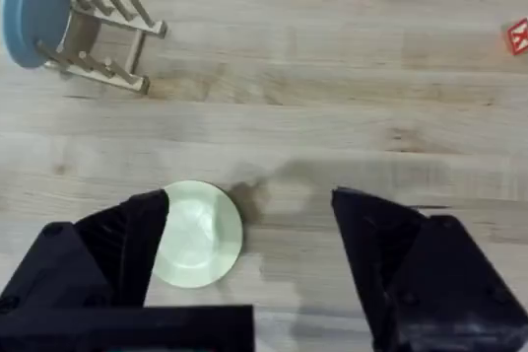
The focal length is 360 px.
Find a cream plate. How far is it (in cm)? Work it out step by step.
Pixel: (202, 236)
Edge pixels: (193, 286), (208, 183)
Apparent size = sqrt((208 - 193)^2 + (286 - 183)^2) = 104 px
Actual size ≈ 11.2 cm
Depth = focal length * actual size / apparent size = 360 * 11.2 / 104 = 38.8 cm
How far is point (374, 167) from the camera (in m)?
0.390
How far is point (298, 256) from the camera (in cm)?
38.9
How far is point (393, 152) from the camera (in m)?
0.390
